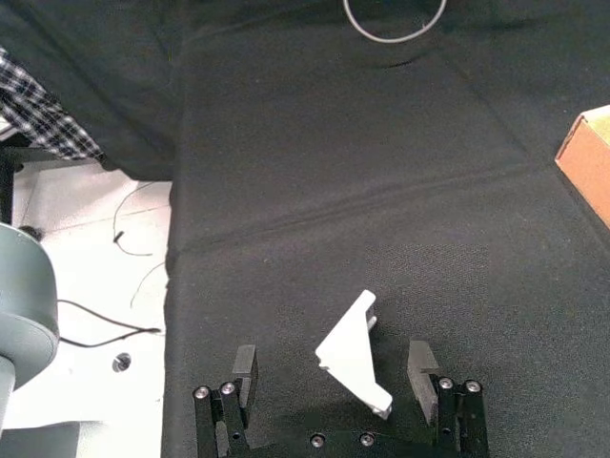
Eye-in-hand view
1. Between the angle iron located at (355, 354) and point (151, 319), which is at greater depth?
Point (151, 319), it's more distant.
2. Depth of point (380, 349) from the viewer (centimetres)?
Roughly 20.5 centimetres from the viewpoint.
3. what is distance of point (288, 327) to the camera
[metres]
About 0.220 metres from the camera.
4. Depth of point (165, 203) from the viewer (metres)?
Point (165, 203) sits about 1.266 metres away.
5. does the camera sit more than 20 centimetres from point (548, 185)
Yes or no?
yes
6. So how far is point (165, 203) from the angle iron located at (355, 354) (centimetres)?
Looks like 121.0 centimetres.
